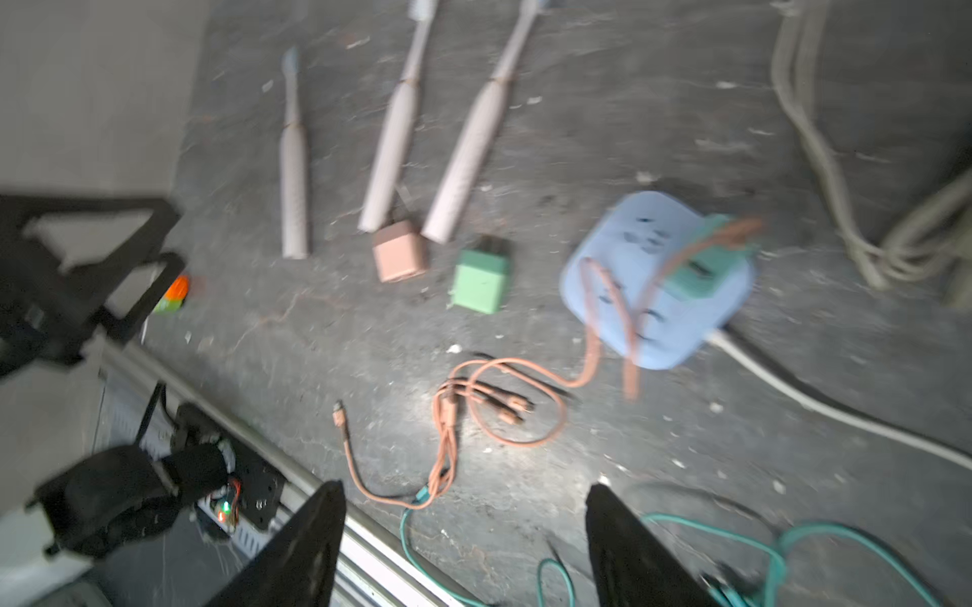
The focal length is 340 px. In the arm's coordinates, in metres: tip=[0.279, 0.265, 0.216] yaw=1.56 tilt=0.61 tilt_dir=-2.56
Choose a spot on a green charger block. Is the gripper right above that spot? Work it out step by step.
Green charger block: at (477, 287)
Going straight down, the gripper lands at: (558, 376)
Error right in the image ≈ -0.062 m
Error up in the image ≈ 0.068 m
Image right, in the arm's axes = (cos(yaw), sin(yaw)) = (cos(1.56), sin(1.56)) = (0.011, 1.000)
Image up, in the arm's axes = (-sin(yaw), cos(yaw)) = (-1.000, 0.011)
Move = error right × image right + error up × image up = -0.062 × (0.011, 1.000) + 0.068 × (-1.000, 0.011) = (-0.069, -0.061) m
Target = tip + move = (0.279, 0.265) + (-0.069, -0.061) = (0.210, 0.204) m
Length of the move = √((-0.069)² + (-0.061)²) = 0.092 m
Lined up (within 0.02 m)? 0.092 ≥ 0.02, so no
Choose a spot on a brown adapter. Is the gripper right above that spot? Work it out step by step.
Brown adapter: at (400, 256)
Going straight down, the gripper lands at: (558, 376)
Error right in the image ≈ -0.136 m
Error up in the image ≈ 0.097 m
Image right, in the arm's axes = (cos(yaw), sin(yaw)) = (cos(1.56), sin(1.56)) = (0.011, 1.000)
Image up, in the arm's axes = (-sin(yaw), cos(yaw)) = (-1.000, 0.011)
Move = error right × image right + error up × image up = -0.136 × (0.011, 1.000) + 0.097 × (-1.000, 0.011) = (-0.098, -0.135) m
Target = tip + move = (0.279, 0.265) + (-0.098, -0.135) = (0.181, 0.130) m
Length of the move = √((-0.098)² + (-0.135)²) = 0.167 m
Lined up (within 0.02 m)? 0.167 ≥ 0.02, so no
